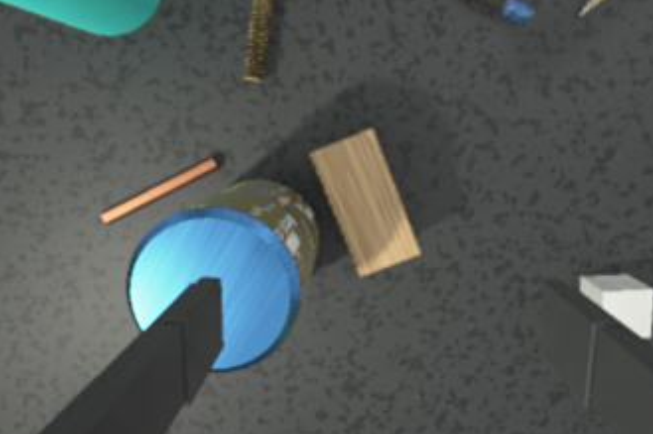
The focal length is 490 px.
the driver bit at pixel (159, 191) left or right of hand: left
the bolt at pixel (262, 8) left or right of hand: left
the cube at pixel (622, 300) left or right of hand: right
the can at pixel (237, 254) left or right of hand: left
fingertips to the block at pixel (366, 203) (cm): 11.9
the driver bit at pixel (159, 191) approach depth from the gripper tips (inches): 6.1
